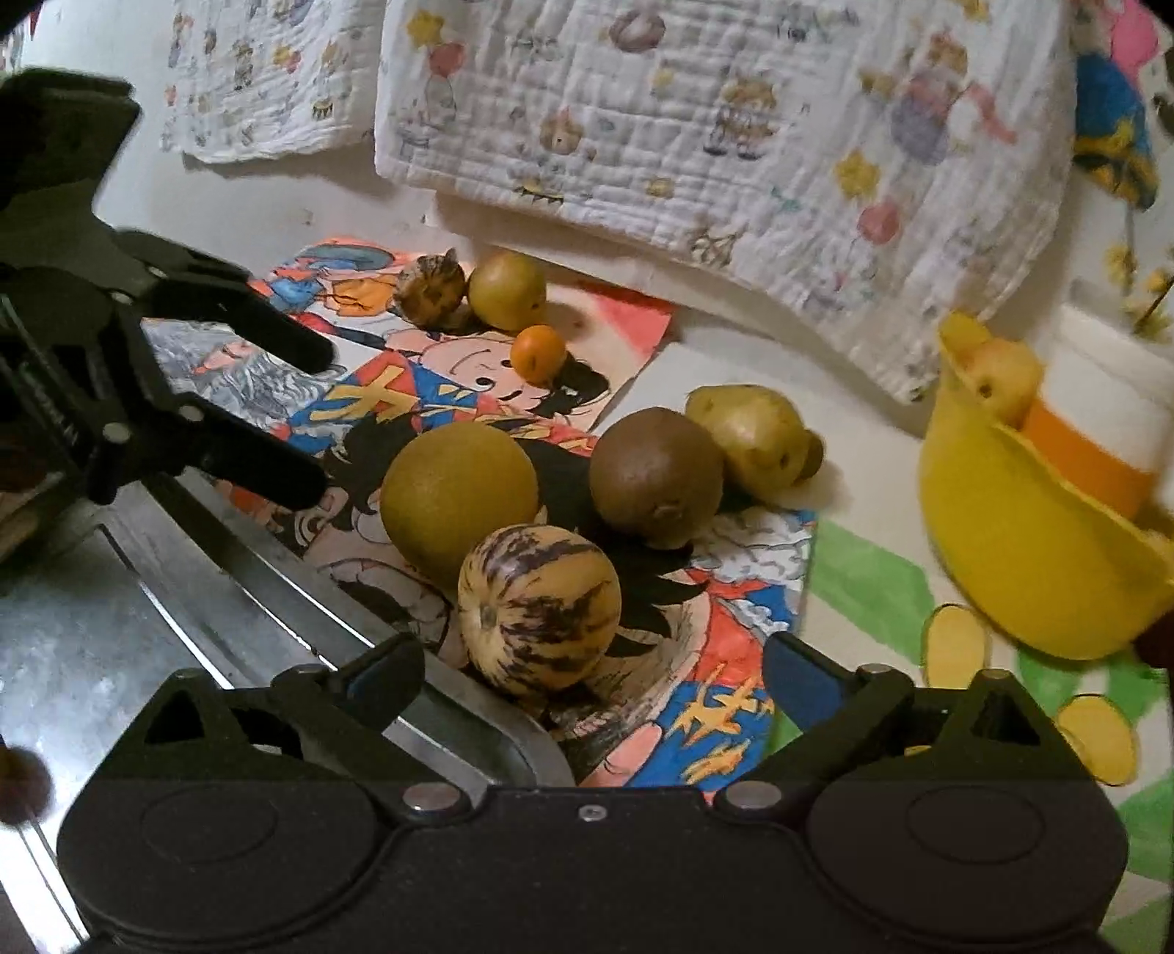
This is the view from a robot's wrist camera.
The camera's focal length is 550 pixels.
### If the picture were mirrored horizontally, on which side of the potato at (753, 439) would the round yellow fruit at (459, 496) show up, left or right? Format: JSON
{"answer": "right"}

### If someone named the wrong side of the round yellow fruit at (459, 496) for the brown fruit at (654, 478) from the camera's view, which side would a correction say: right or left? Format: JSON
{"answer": "right"}

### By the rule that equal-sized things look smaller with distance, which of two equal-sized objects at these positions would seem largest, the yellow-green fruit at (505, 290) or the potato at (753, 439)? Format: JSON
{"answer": "the potato"}

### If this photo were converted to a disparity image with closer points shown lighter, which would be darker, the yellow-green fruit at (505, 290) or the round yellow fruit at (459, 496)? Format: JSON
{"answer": "the yellow-green fruit"}

